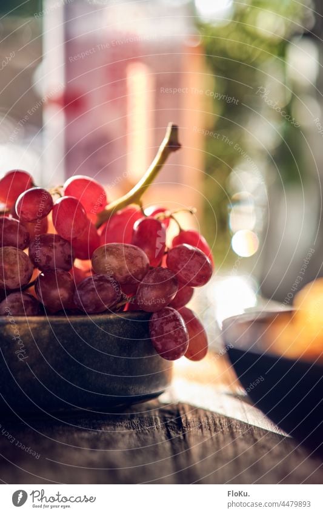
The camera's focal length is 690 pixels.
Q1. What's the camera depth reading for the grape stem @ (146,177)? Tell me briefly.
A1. Close to 30.6 centimetres.

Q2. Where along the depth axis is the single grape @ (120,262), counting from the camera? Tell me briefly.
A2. It's about 27.6 centimetres away.

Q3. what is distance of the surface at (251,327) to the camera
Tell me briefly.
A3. Around 31.3 centimetres.

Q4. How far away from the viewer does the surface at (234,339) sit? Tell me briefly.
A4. Around 30.2 centimetres.

